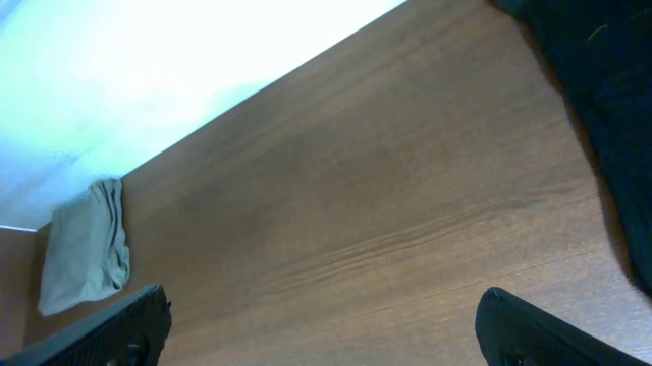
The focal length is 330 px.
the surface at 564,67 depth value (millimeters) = 435
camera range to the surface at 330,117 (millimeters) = 613
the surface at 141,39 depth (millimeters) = 545
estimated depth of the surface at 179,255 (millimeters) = 685
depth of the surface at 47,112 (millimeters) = 626
